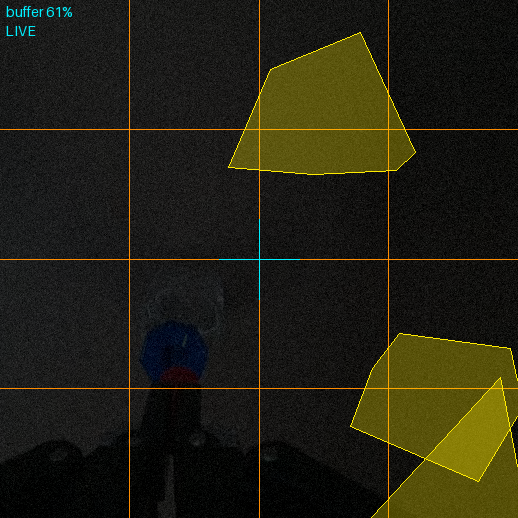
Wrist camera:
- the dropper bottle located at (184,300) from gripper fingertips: 11.1 cm.
